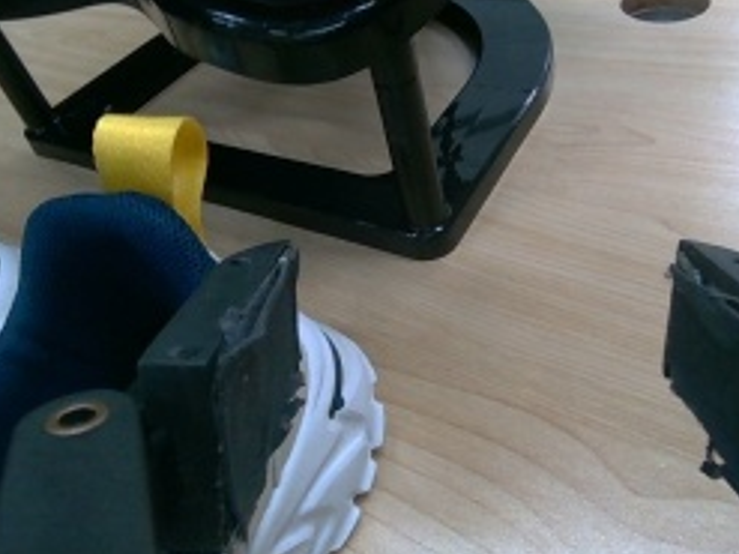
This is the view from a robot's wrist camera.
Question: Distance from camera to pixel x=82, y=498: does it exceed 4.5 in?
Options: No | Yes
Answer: No

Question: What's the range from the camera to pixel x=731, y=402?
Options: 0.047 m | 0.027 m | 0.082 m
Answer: 0.082 m

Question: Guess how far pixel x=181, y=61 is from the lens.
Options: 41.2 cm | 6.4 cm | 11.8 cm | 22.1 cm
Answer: 41.2 cm

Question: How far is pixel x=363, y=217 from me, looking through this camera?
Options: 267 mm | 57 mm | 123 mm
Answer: 267 mm

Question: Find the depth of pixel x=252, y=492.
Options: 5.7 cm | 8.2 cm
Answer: 8.2 cm

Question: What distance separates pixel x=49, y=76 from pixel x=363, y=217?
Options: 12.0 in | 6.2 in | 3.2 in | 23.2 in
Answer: 12.0 in

